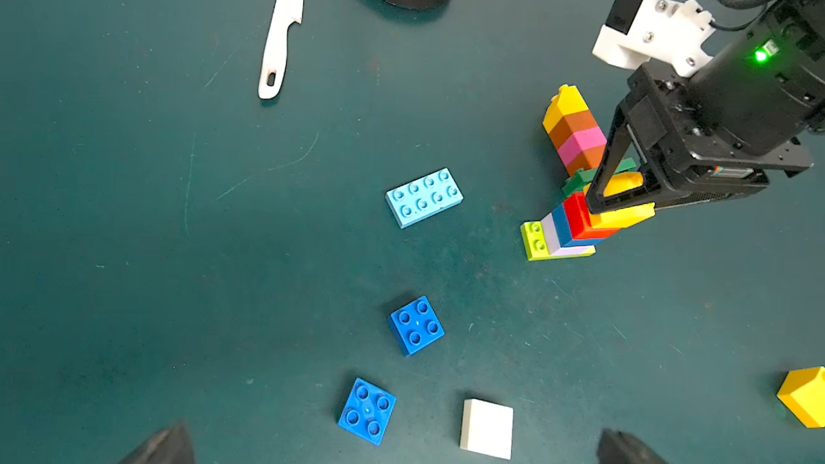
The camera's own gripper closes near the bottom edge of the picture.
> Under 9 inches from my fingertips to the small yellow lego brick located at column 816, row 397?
no
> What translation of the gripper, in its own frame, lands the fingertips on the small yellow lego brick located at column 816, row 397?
13.5 inches to the right, 7.5 inches down, 7.2 inches forward
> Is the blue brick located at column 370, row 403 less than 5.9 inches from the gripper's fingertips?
no
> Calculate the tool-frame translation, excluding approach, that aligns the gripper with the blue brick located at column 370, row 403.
0.7 inches to the left, 6.3 inches down
